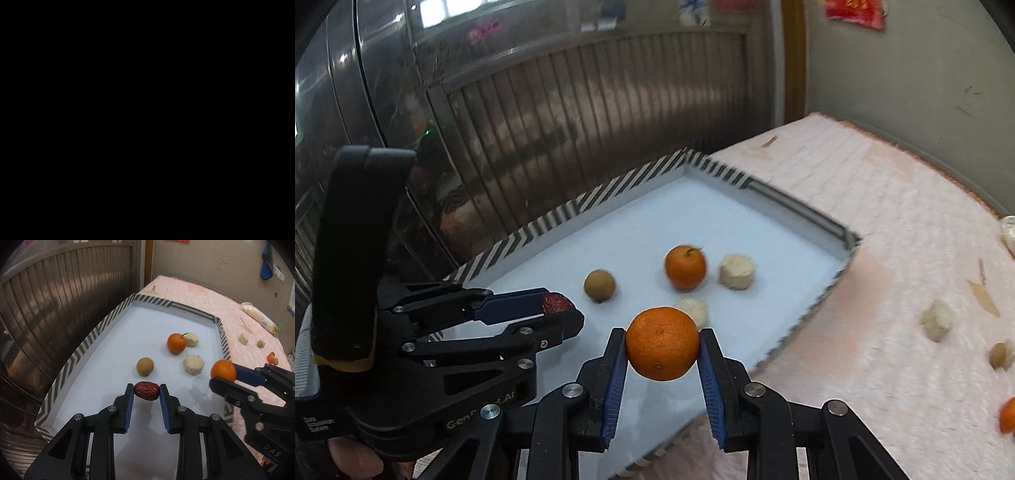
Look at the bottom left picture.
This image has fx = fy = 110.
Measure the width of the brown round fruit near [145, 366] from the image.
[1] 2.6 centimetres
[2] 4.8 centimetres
[1]
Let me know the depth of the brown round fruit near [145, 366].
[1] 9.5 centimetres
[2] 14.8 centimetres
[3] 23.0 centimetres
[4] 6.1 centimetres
[2]
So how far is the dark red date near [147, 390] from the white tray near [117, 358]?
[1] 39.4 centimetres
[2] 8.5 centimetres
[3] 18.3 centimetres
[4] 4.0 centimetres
[2]
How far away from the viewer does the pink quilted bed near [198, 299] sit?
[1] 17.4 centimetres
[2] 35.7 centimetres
[2]
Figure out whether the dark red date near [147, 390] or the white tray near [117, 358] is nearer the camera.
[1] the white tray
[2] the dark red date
[2]
